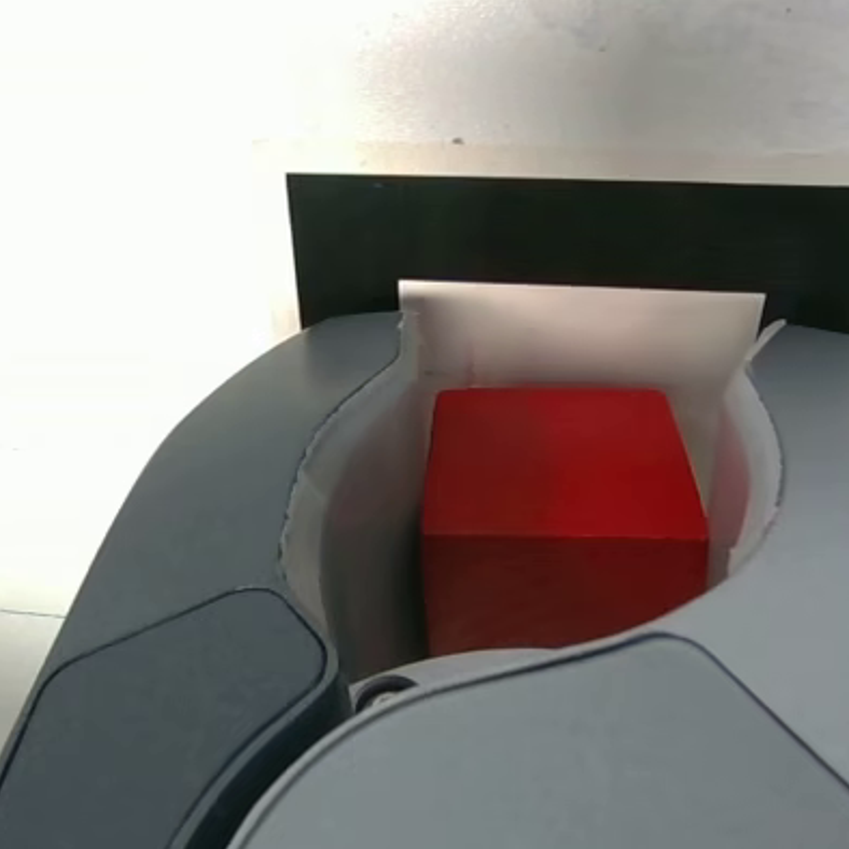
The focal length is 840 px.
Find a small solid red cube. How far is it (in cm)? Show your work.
Position in the image: (561, 520)
Edges: (420, 524), (699, 503)
Apparent span = √((699 − 420)² + (524 − 503)²) = 280 px
Real span ≈ 3.9 cm
Distance = focal length × real span ÷ apparent span = 840 × 3.9 ÷ 280 = 11.7 cm
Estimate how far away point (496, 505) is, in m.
0.12
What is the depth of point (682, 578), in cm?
11.6
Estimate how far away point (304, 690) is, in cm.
6.9
